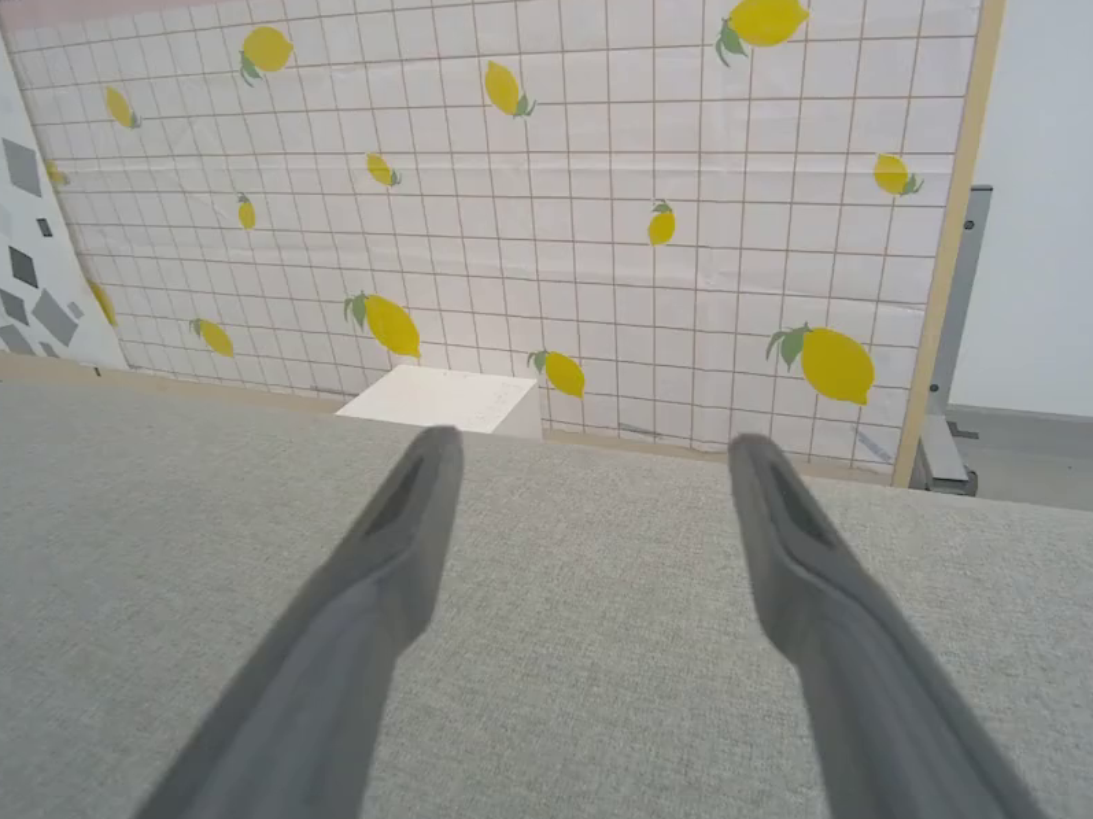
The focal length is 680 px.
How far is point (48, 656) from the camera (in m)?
0.227
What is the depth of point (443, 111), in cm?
79.2
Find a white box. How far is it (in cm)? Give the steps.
Location: (424, 398)
Edges: (366, 389), (539, 410)
Apparent size = √((539 - 366)² + (410 - 389)²) = 174 px
Real size ≈ 23.8 cm
Distance from the camera = focal length · real size / apparent size = 680 · 23.8 / 174 = 93.0 cm
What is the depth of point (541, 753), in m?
0.186
